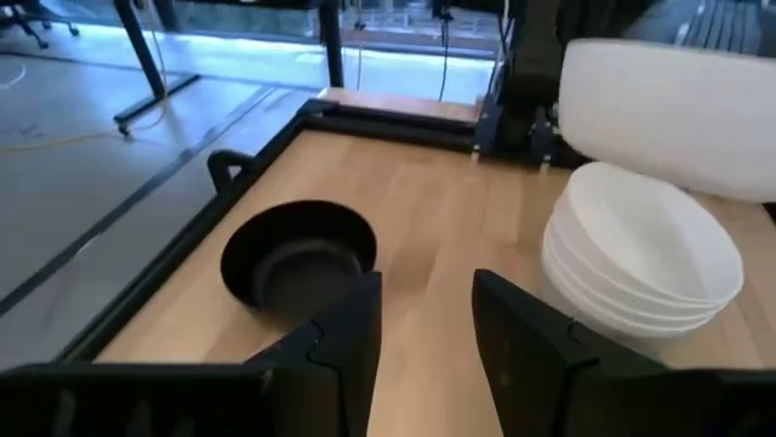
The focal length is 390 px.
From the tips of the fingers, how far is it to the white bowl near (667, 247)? Approximately 35.4 centimetres
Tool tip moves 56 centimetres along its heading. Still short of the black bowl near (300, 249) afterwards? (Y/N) N
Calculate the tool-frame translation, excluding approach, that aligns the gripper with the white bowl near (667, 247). Right: 24.6 centimetres, down: 9.0 centimetres
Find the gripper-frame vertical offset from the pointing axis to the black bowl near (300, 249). Down: 13.7 centimetres
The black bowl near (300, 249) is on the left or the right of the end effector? Left
